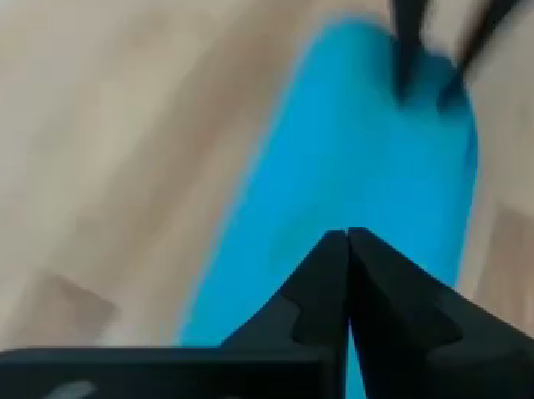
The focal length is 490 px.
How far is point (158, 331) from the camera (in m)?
0.19
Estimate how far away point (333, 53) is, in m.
0.27
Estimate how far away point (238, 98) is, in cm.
26.2
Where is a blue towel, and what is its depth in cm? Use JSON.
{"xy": [365, 165], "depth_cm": 23.8}
